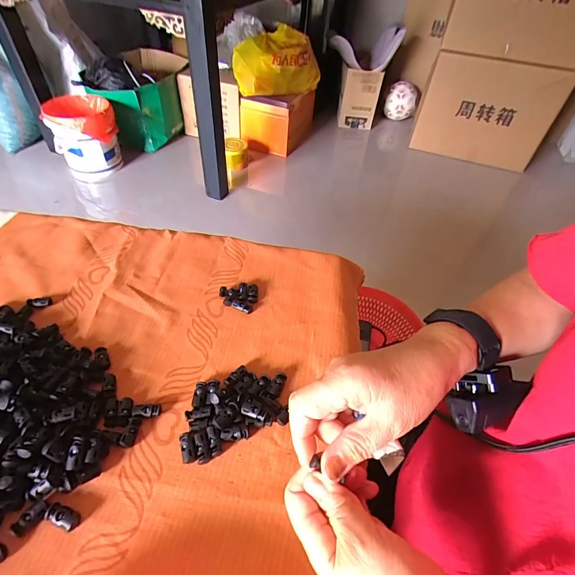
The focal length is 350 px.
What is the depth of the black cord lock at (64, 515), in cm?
29.2
